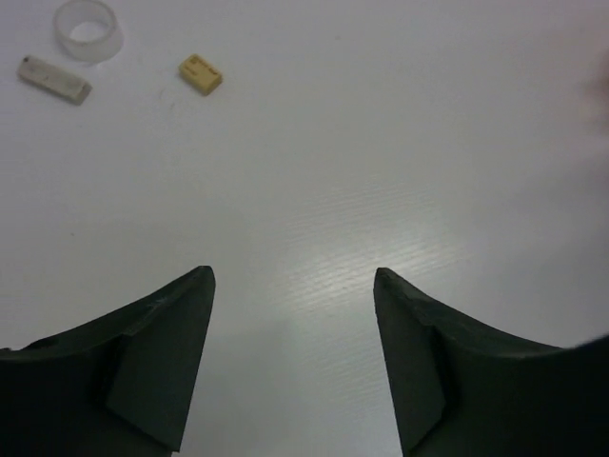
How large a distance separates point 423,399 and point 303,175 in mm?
267

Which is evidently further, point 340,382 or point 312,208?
point 312,208

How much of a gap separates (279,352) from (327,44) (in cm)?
29.5

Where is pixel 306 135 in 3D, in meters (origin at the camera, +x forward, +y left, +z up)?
(0.340, 0.000, 0.089)

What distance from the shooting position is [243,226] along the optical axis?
310mm

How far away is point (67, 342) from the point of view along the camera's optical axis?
0.075 meters

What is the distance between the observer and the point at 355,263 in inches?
12.50

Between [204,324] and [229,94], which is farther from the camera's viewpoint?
[229,94]

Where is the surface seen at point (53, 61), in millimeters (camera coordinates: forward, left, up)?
(320, 220, 150)

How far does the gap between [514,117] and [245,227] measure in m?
0.299

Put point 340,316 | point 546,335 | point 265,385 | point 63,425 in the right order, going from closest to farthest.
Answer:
point 63,425
point 265,385
point 340,316
point 546,335

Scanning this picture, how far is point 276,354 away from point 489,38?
15.69 inches

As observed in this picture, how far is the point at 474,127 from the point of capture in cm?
37.2

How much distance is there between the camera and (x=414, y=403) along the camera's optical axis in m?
0.087

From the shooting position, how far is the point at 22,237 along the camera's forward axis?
11.06 inches

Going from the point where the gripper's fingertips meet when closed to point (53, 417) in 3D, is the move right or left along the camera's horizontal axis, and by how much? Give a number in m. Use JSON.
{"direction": "left", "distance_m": 0.034}

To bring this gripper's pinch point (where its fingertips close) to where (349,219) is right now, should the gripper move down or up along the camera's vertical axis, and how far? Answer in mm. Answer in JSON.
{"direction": "up", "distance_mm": 29}

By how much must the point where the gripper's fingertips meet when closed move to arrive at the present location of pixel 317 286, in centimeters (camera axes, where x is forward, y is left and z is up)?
(15.8, -1.4, -2.7)

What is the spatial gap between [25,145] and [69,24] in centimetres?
11.9

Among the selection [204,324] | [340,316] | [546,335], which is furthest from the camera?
[546,335]

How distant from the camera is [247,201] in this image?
316 mm

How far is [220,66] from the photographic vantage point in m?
0.344

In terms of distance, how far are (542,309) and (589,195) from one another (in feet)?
0.446

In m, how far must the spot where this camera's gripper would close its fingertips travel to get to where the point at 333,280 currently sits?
0.165

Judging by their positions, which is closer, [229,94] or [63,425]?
[63,425]

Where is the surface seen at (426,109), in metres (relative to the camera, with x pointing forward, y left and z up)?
(0.368, -0.119, 0.124)

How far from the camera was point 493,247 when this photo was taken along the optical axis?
0.342 metres
